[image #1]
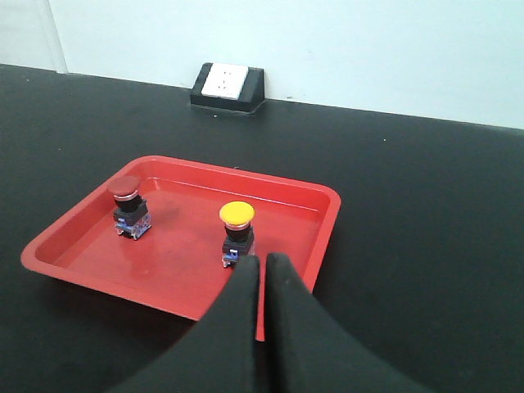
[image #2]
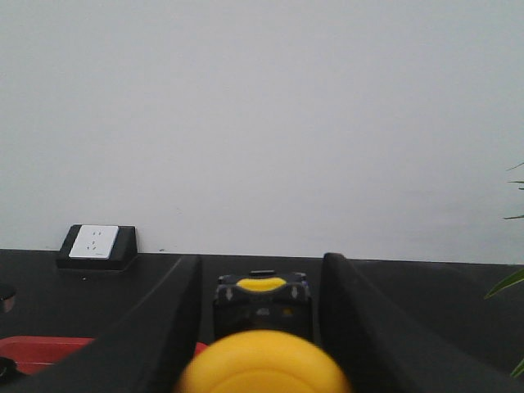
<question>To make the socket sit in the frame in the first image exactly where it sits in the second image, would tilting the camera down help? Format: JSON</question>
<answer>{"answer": "no"}</answer>
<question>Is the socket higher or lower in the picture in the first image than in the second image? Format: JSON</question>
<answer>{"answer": "higher"}</answer>
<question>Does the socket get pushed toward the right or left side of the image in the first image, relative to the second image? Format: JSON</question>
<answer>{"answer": "right"}</answer>
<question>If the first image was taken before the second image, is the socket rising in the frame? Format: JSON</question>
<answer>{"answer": "no"}</answer>
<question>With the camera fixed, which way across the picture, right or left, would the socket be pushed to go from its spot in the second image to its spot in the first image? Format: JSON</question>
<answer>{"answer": "right"}</answer>
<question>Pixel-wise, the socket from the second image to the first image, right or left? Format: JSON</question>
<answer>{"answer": "right"}</answer>
